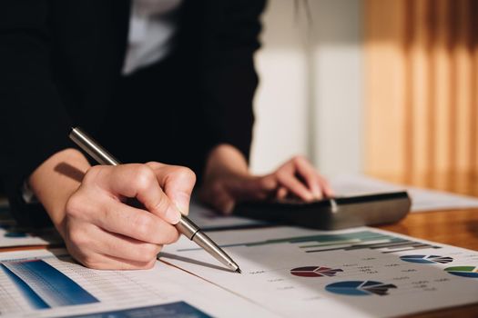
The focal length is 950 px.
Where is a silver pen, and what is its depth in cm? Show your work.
Position in the image: (184, 220)
Opposite edges: (71, 131), (240, 271)
Apparent size = sqrt((240 - 71)^2 + (271 - 131)^2) = 219 px
Physical size ≈ 14.3 cm
Distance = focal length * physical size / apparent size = 950 * 14.3 / 219 = 62.0 cm
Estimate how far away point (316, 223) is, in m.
0.744
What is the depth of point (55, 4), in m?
0.851
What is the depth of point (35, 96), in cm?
73.4
